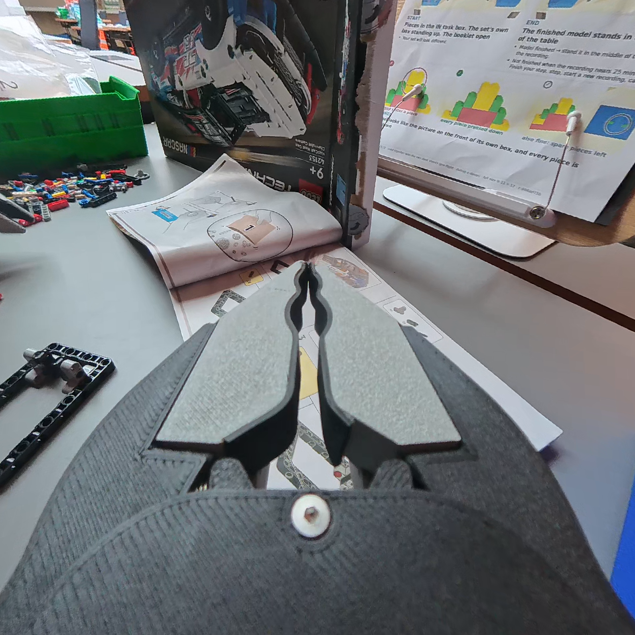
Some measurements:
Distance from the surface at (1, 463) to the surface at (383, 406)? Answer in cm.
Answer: 22.8 cm
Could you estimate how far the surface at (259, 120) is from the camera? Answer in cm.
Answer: 38.7 cm
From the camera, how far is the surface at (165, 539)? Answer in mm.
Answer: 49 mm
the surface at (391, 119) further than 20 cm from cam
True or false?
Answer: True
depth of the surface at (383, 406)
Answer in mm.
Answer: 74 mm
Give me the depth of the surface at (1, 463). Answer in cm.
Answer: 18.2 cm
